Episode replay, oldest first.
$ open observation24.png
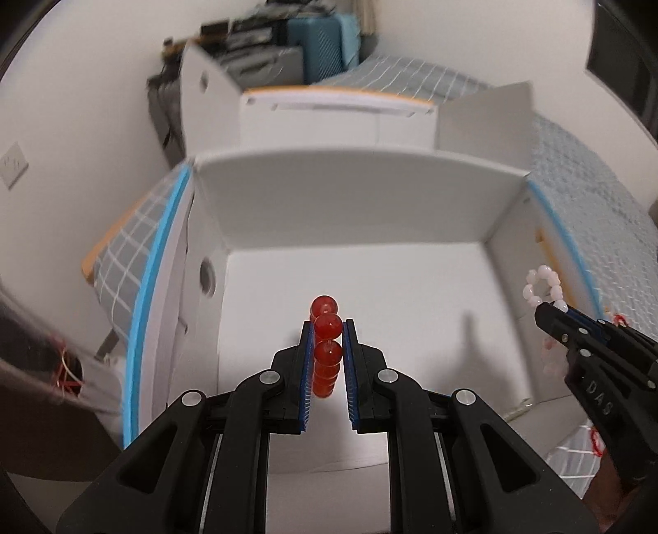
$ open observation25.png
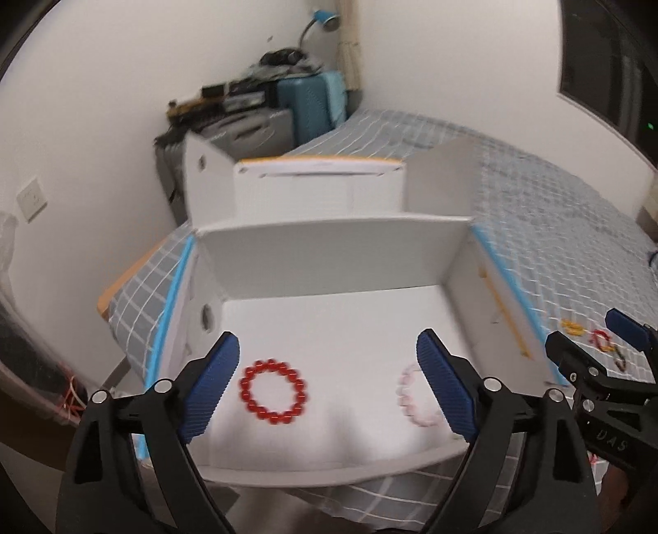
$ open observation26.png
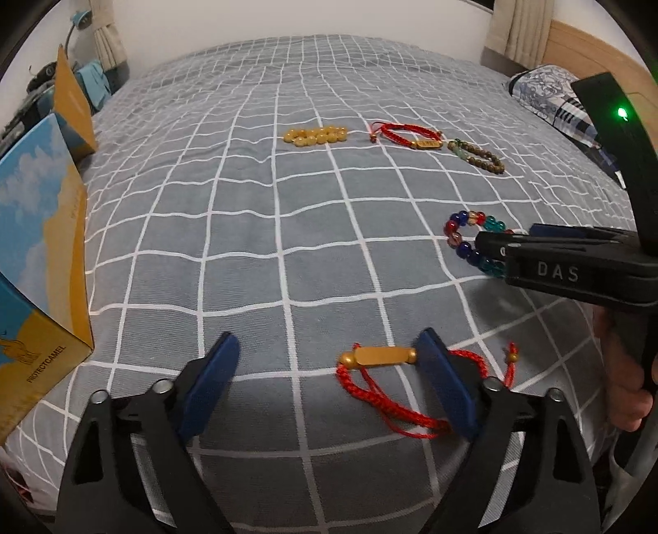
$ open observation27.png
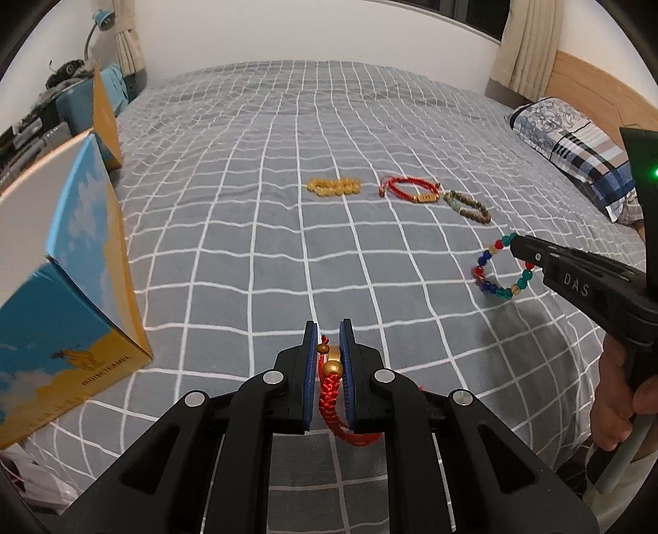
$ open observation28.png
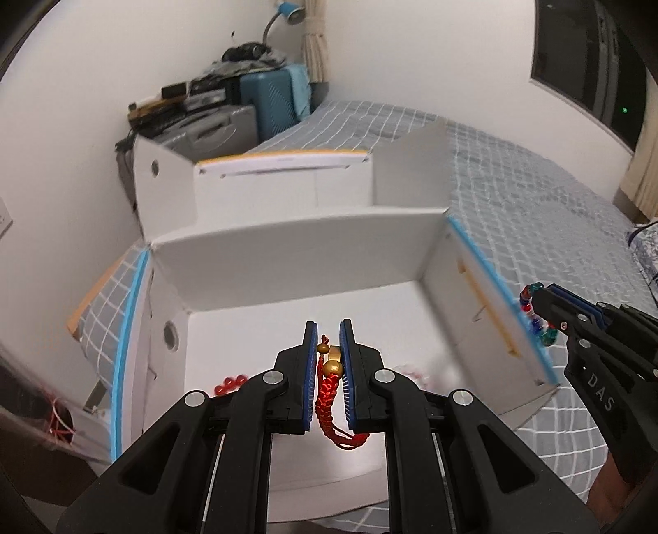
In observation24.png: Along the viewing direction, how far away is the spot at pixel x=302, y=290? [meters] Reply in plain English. The distance between the lens and the spot at pixel x=302, y=290 is 0.245 m.
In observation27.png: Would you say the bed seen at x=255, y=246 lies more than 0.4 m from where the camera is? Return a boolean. false
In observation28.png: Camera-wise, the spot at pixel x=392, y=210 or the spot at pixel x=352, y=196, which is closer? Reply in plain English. Looking at the spot at pixel x=392, y=210 and the spot at pixel x=352, y=196, what sits nearer the lens is the spot at pixel x=392, y=210.
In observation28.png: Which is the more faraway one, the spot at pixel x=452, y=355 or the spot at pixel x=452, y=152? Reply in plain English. Comparing how far the spot at pixel x=452, y=355 and the spot at pixel x=452, y=152 are from the camera, the farther is the spot at pixel x=452, y=152.
